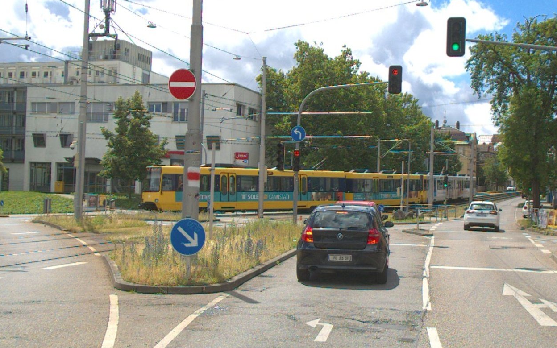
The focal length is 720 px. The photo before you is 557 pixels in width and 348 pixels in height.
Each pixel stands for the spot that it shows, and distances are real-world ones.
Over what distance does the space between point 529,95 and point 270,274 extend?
3506 centimetres

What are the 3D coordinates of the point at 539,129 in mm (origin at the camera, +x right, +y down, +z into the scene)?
(16165, -2632, 43989)

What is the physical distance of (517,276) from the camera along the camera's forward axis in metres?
15.0

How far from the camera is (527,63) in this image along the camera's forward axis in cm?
4376

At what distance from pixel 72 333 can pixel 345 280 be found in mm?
6433

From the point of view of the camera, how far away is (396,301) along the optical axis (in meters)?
11.0

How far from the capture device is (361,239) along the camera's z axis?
12929mm

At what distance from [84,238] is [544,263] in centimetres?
1497

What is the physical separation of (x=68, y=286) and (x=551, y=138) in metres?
37.2

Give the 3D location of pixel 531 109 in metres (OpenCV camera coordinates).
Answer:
(15.66, -3.79, 44.02)

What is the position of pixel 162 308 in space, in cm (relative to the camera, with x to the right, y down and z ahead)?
(-162, 179, 1013)

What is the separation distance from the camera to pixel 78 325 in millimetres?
8756

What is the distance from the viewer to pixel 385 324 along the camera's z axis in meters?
8.97

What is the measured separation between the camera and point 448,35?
2005 cm

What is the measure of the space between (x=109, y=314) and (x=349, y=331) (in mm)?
3274

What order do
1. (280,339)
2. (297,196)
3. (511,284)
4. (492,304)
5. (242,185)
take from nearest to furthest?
(280,339), (492,304), (511,284), (242,185), (297,196)

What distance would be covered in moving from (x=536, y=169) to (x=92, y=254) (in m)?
34.3

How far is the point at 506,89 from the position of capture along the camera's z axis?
49.0m

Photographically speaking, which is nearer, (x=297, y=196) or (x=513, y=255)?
(x=513, y=255)

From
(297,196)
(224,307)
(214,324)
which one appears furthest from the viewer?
(297,196)

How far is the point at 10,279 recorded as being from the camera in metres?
13.1

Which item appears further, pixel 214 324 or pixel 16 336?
pixel 214 324

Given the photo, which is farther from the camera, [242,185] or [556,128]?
[242,185]
